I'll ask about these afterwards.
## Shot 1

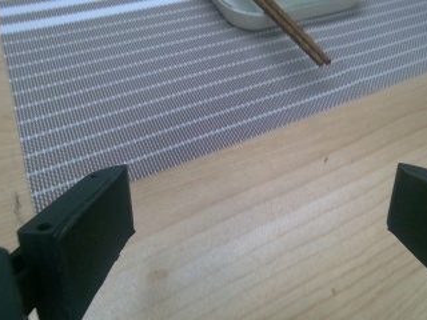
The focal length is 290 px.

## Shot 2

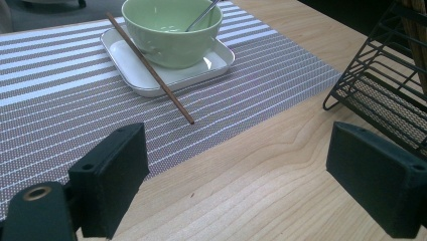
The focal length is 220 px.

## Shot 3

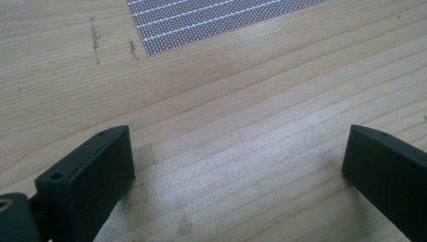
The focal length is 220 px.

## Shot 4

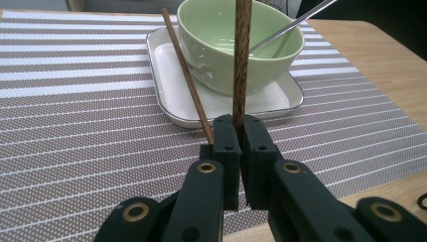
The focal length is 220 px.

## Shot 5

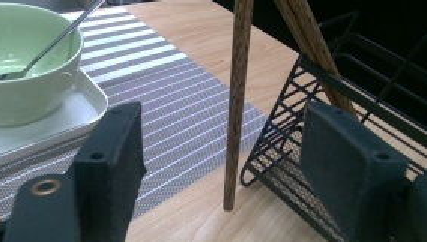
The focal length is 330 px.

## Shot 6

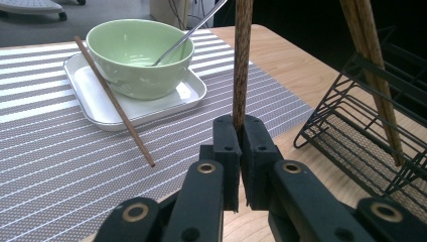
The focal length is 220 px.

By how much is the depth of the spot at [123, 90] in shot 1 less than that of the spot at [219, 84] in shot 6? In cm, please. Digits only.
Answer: 14.9
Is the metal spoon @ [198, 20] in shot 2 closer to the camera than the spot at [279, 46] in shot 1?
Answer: nope
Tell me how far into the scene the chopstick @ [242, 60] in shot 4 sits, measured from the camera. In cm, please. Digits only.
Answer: 8.6
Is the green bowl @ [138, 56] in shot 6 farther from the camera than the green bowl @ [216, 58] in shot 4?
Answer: yep
